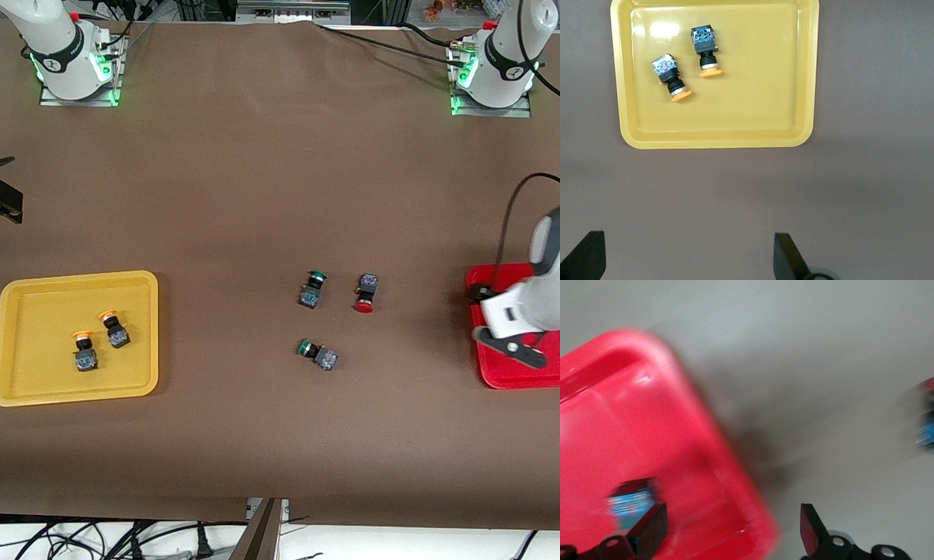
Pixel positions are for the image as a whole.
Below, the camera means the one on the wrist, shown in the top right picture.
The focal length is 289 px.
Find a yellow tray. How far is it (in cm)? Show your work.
Position in the image: (717, 138)
Endpoints: (615, 67), (816, 64)
Apparent size = sqrt((816 - 615)^2 + (67 - 64)^2) = 201 px
Physical size ≈ 33.6 cm
Depth = focal length * physical size / apparent size = 289 * 33.6 / 201 = 48.3 cm
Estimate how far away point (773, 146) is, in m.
0.51
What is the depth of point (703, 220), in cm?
56.2
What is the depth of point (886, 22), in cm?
47.8
